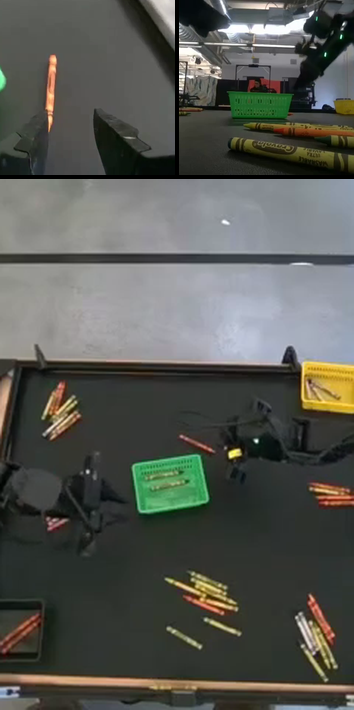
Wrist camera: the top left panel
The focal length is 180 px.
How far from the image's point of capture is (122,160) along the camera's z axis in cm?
7.1

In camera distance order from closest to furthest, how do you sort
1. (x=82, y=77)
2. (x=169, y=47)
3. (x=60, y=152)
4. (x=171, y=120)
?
(x=60, y=152), (x=82, y=77), (x=171, y=120), (x=169, y=47)

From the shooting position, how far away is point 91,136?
19.7 centimetres

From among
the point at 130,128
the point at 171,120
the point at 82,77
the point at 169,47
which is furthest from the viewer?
the point at 169,47

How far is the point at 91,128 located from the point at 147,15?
21.5cm

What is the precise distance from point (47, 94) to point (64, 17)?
12.8 cm

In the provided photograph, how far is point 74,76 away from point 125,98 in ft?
0.227

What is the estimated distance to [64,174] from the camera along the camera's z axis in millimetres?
170

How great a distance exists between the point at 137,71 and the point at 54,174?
0.174m

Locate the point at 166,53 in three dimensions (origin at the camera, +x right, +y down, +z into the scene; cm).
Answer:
(11.8, -5.2, 29.7)

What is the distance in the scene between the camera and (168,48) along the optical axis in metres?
0.295

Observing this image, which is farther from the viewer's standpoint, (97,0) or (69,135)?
(97,0)

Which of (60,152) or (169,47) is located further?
(169,47)

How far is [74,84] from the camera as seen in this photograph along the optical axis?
0.710 ft

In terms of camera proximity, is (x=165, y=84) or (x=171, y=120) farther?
(x=165, y=84)

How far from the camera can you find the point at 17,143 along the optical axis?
0.203 ft

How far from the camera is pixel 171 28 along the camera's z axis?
11.81 inches

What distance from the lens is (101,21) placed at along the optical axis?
281 millimetres

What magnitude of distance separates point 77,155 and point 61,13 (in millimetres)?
195

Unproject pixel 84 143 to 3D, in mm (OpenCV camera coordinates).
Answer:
(-4, 59, 191)

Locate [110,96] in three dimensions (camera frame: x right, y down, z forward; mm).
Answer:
(28, 11, 228)

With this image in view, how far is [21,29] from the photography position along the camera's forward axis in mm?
221

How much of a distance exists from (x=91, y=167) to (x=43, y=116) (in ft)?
0.390
